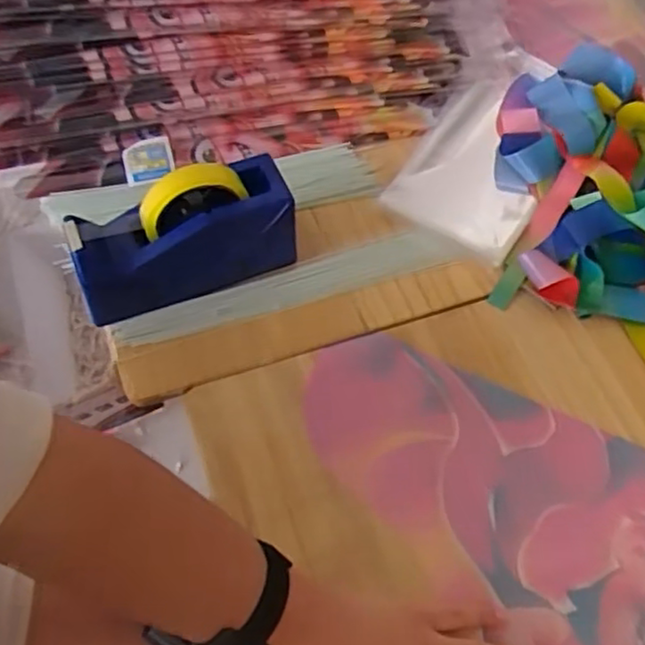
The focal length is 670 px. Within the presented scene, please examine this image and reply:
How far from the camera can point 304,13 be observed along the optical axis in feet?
2.411

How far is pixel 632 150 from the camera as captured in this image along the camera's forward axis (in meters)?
0.748

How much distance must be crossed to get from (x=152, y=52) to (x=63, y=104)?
0.356 ft

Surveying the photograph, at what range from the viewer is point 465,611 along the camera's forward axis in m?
0.515

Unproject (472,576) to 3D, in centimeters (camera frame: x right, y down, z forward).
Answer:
(12.0, 20.3, 53.5)

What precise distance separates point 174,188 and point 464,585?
1.298ft

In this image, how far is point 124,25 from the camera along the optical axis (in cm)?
68.6

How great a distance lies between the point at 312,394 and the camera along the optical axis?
603 millimetres

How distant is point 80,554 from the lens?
0.369 metres

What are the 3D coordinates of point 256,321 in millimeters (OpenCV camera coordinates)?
(-63, -1, 638)

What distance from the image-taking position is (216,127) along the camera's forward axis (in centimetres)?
73.5

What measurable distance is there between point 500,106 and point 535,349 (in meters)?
0.299

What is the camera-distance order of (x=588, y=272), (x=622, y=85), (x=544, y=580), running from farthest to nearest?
(x=622, y=85), (x=588, y=272), (x=544, y=580)

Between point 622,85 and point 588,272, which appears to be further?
point 622,85

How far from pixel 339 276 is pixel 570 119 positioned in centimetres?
32.5

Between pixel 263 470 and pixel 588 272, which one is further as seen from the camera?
pixel 588 272

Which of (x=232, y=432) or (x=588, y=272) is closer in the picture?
(x=232, y=432)

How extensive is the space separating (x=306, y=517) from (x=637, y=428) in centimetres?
32.2

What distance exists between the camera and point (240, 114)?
2.417 ft

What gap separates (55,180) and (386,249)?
350mm

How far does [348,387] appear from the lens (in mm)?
607

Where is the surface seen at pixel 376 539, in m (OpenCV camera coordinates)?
(0.044, 0.176, 0.543)

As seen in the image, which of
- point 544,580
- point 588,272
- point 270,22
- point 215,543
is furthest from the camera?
point 270,22
